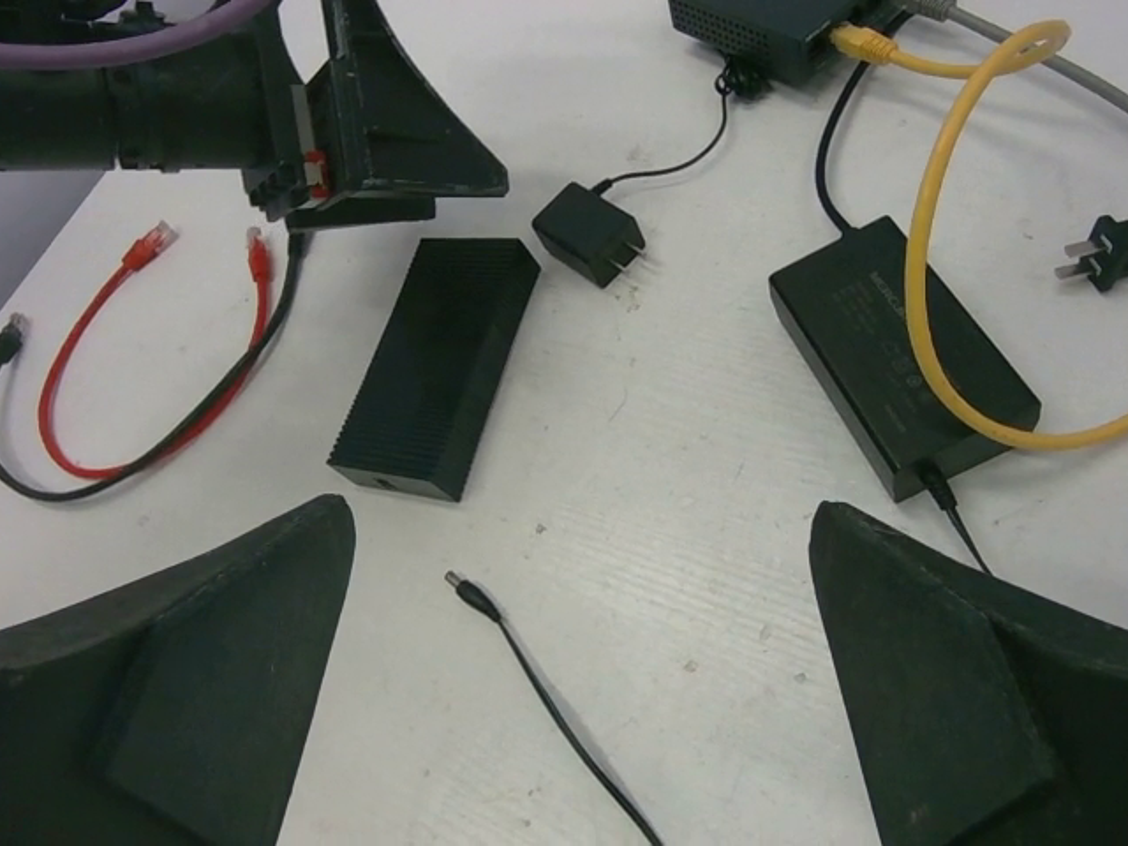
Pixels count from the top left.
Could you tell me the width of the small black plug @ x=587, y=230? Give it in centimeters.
Maybe 3.9 cm.
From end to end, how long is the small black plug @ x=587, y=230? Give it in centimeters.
Maybe 5.4 cm.
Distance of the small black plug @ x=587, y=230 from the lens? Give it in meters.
Its depth is about 0.392 m.
